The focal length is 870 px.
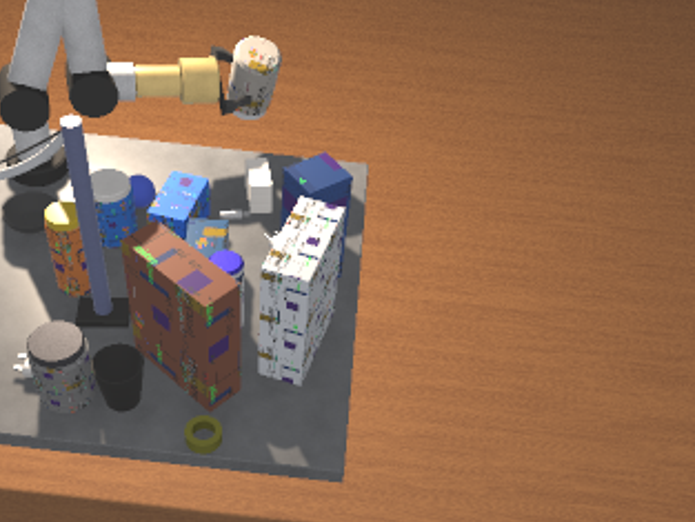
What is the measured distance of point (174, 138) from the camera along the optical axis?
2821 mm

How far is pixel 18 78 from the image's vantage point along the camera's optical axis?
142.1 cm

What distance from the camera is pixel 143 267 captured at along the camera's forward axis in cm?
113.7

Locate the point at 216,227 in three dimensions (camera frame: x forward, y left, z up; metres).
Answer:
(1.396, 0.210, 0.052)

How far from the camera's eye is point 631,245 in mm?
2642

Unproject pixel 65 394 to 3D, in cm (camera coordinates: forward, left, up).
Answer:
(116.2, 38.5, -18.1)

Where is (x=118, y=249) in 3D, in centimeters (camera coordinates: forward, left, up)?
(144.3, 38.0, 1.8)

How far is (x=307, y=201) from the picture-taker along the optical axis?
123.8cm

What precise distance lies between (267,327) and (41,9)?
0.609 meters

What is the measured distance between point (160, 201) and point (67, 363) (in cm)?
38.0

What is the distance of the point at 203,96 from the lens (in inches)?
60.20

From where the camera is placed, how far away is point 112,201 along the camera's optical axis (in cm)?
137.7

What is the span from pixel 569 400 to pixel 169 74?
4.200 ft

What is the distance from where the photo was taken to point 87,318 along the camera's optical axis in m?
1.308

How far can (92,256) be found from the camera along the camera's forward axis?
123.2 centimetres
